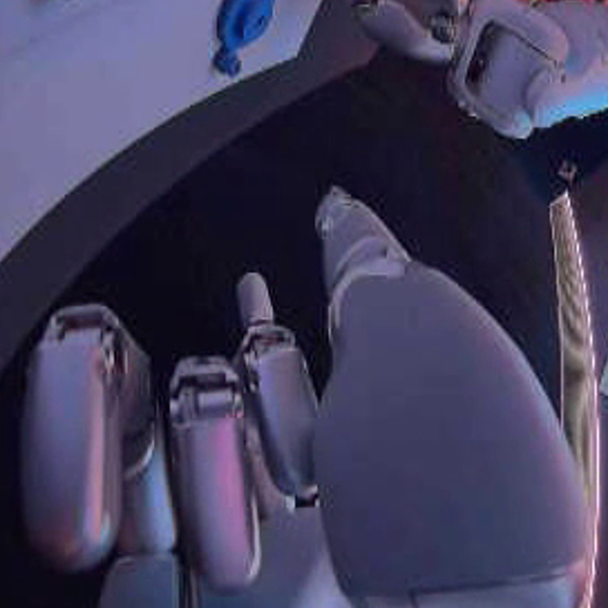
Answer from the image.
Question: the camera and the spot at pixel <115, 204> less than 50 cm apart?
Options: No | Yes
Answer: Yes

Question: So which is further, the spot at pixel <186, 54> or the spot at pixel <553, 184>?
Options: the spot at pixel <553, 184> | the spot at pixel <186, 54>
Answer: the spot at pixel <553, 184>

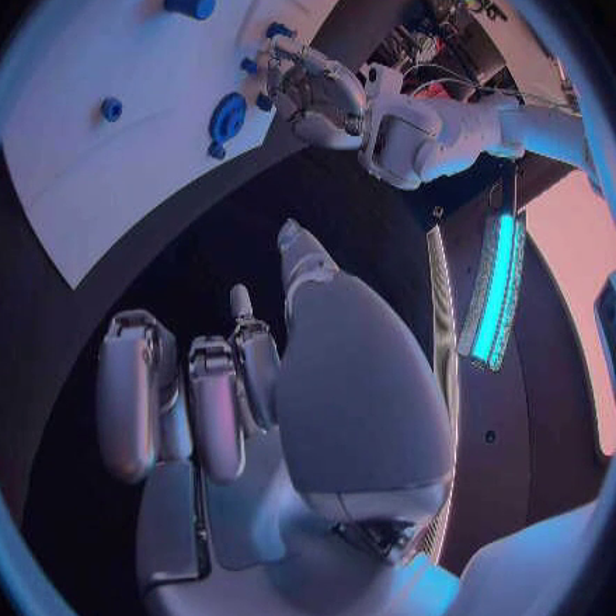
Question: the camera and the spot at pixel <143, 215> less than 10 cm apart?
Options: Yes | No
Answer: No

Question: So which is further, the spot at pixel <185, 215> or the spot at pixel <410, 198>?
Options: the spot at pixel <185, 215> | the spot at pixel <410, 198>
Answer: the spot at pixel <410, 198>

